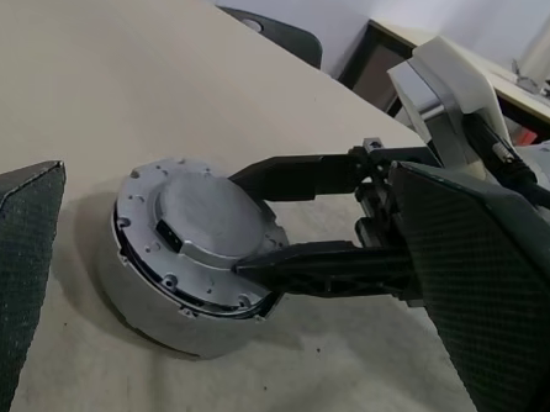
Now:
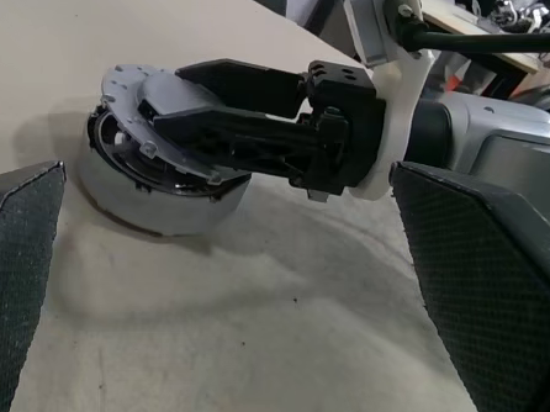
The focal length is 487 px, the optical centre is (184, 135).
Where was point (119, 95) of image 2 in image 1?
moved
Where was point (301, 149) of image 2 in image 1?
moved
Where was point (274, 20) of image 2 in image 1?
[310, 72]
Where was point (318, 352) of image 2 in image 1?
[349, 407]
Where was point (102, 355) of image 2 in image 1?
[137, 391]
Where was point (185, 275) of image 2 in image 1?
hidden
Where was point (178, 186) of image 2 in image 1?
moved
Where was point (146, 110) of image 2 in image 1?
moved
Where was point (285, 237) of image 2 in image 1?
hidden
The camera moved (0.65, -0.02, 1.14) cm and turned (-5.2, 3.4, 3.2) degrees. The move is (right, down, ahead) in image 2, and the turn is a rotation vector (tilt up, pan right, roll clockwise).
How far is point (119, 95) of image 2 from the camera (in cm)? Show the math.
Same point in image 1: it moved, so can't triangulate
Depth ≈ 24.6 cm
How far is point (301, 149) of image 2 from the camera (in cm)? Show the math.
Same point in image 1: it moved, so can't triangulate
Depth ≈ 21.8 cm
